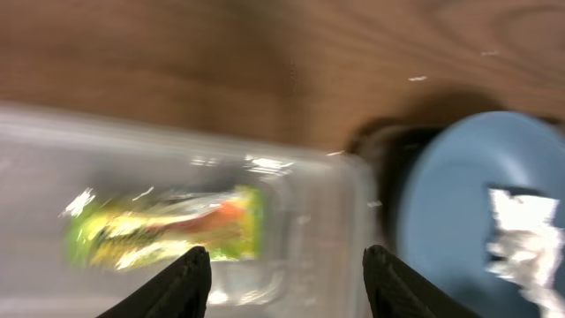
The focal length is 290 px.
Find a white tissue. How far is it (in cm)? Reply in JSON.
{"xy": [526, 244], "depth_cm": 26.8}
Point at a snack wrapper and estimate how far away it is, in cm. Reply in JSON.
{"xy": [132, 232], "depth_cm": 18.8}
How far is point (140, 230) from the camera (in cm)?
19.0
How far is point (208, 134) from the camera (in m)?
0.23
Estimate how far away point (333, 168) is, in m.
0.26
